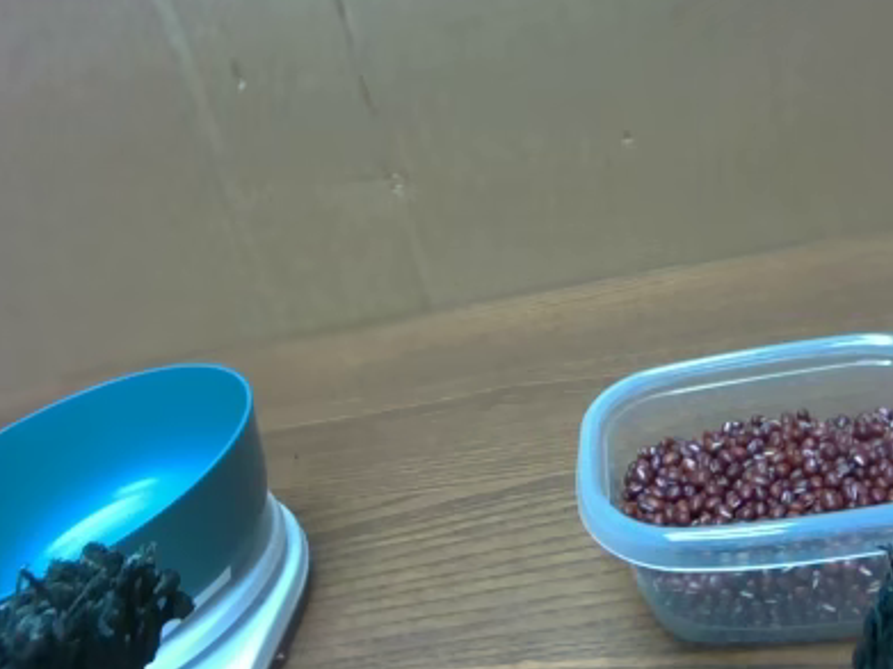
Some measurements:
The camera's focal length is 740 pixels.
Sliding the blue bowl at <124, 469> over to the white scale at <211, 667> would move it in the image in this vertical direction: down.
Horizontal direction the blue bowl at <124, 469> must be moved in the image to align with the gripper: right.
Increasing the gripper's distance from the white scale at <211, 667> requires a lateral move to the right.
